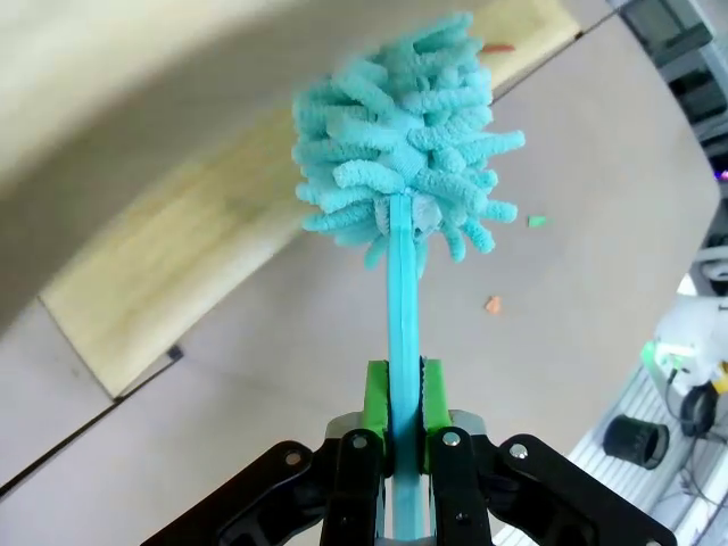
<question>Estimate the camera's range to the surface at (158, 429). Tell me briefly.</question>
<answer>I'd estimate 31.1 centimeters.</answer>
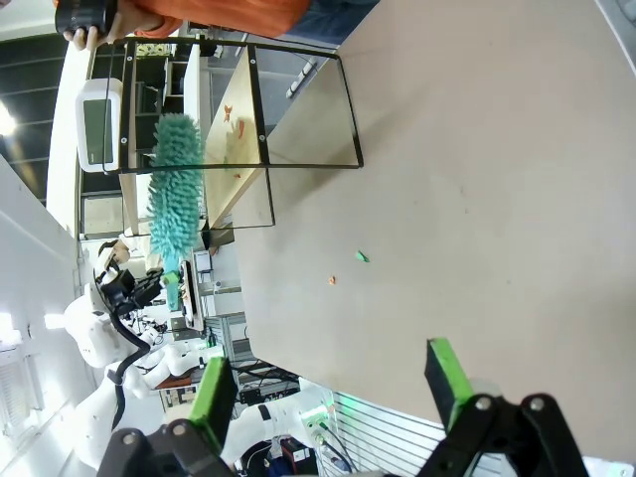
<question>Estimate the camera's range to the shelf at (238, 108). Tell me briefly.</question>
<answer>I'd estimate 51.7 centimeters.</answer>
